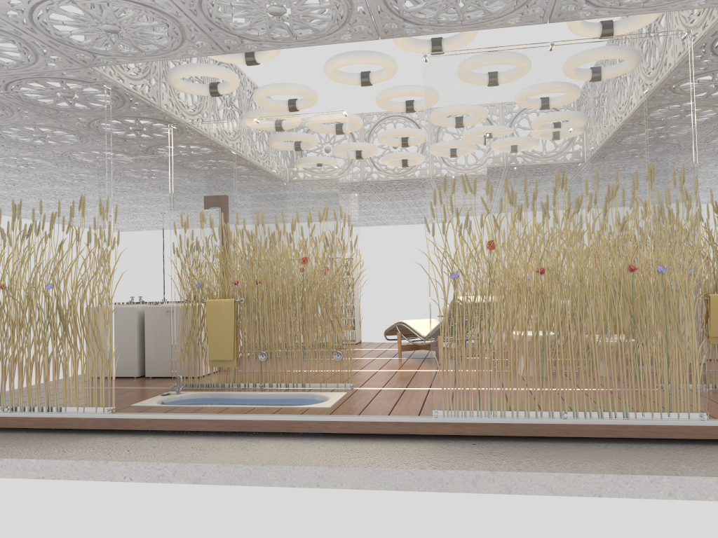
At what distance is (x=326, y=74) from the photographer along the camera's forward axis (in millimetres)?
6010

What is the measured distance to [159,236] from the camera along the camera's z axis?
24.5 ft

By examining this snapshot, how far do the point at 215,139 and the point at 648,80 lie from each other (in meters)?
3.84

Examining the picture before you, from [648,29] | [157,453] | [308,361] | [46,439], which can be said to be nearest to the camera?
[157,453]

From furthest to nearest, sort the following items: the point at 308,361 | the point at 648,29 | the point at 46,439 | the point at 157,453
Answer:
the point at 648,29 → the point at 308,361 → the point at 46,439 → the point at 157,453

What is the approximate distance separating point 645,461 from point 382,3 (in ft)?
10.9

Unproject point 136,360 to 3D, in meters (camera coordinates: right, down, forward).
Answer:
(-2.47, 1.01, 6.89)

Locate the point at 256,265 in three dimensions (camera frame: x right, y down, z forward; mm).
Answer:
(-977, -30, 5955)

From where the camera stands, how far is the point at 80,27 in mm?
4329

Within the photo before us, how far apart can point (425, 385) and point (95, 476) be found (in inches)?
117

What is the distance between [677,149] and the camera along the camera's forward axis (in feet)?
13.6

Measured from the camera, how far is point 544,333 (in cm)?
427

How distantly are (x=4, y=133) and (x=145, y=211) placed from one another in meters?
2.53

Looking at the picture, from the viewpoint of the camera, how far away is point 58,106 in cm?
498

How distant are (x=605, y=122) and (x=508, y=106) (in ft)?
2.16

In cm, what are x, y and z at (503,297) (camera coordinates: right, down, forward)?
(100, 20, 432)

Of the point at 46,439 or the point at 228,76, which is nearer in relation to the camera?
the point at 46,439

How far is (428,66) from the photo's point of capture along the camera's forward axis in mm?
4462

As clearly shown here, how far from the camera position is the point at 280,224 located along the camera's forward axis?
5925 mm

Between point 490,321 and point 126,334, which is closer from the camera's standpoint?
point 490,321

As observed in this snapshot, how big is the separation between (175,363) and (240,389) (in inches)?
28.8

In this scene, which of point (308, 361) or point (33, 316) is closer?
point (33, 316)

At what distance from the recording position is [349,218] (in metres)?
5.82
